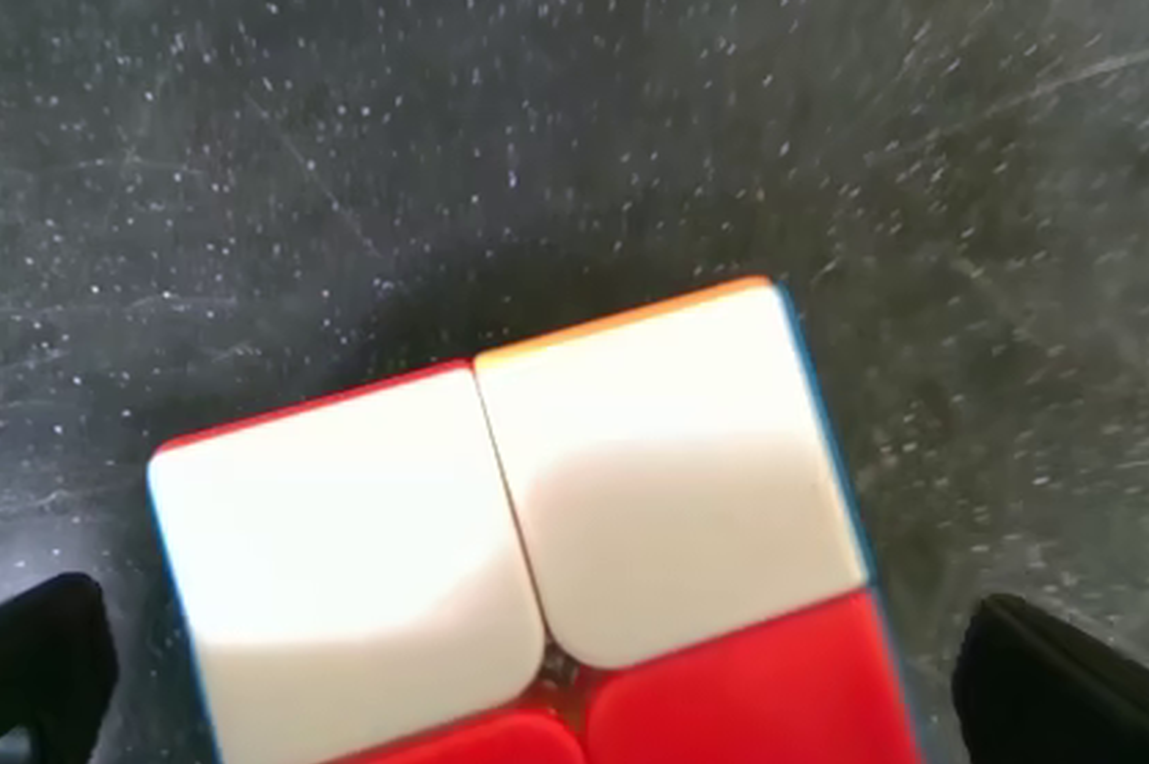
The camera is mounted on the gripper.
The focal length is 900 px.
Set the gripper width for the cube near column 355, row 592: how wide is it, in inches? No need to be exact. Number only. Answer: 1
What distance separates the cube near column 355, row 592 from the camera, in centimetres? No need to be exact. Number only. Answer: 7
